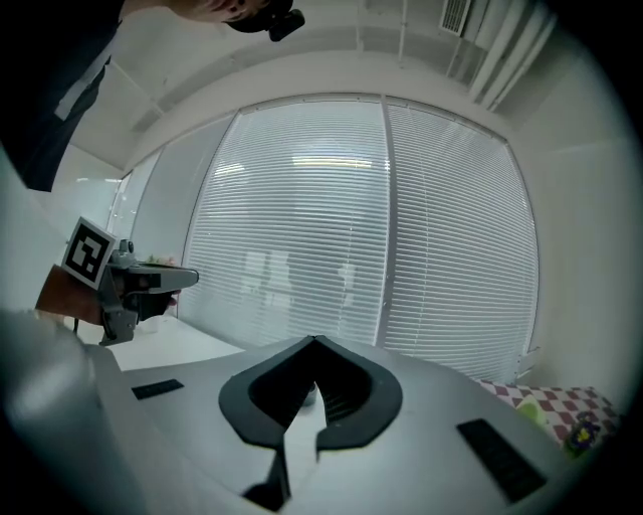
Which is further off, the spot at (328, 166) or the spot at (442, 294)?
the spot at (328, 166)
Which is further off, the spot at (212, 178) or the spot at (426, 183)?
the spot at (212, 178)
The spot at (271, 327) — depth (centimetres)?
56.5 centimetres
